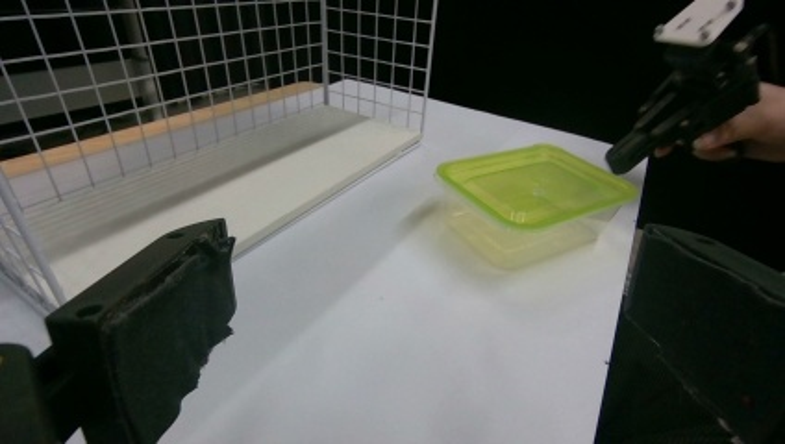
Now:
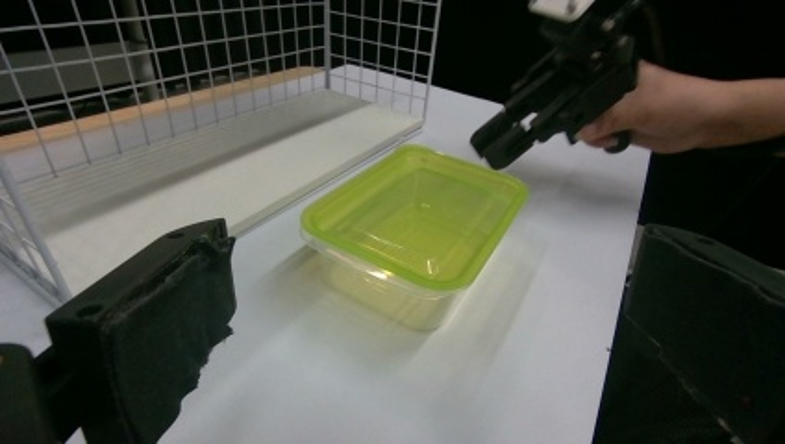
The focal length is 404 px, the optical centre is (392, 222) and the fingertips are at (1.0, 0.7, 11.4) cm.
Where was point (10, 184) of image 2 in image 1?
[15, 209]
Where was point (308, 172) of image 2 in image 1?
[308, 190]
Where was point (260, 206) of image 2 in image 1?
[262, 224]
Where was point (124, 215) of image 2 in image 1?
[128, 237]
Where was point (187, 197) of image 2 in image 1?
[190, 217]
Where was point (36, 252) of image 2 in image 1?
[41, 278]
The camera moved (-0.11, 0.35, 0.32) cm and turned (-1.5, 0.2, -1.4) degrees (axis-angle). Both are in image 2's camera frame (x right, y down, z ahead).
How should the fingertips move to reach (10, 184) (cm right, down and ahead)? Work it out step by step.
Same point in image 1: (15, 209)
Lens distortion: small
Without the rotation = (15, 209) rotated by (1.5, -0.2, 1.4) degrees = (12, 189)
Parallax in y = 189 − 184 = 5 px, too small to triangulate
Depth by eye ≈ 16.9 cm
Right of the camera ≈ -16.2 cm
Down from the camera ≈ -1.6 cm
Offset = (right, down, depth) − fingertips = (-16.2, -1.6, 16.9) − (1.0, 0.7, 11.4) = (-17.2, -2.3, 5.5) cm
Is that point where the fingertips would close? no
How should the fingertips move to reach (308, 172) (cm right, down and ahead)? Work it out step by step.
Same point in image 1: (308, 190)
Lens distortion: small
Without the rotation = (308, 190) rotated by (1.5, -0.2, 1.4) degrees = (307, 177)
Parallax in y = 177 − 172 = 5 px, too small to triangulate
Depth by eye ≈ 36.2 cm
Right of the camera = (x − centre x) × depth ÷ focal length = (308 − 392) × 36.2 ÷ 404 = -7.5 cm
Down from the camera = (y − centre y) × depth ÷ focal length = (172 − 222) × 36.2 ÷ 404 = -4.5 cm
Offset = (right, down, depth) − fingertips = (-7.5, -4.5, 36.2) − (1.0, 0.7, 11.4) = (-8.5, -5.2, 24.8) cm
Is that point where the fingertips would close? no
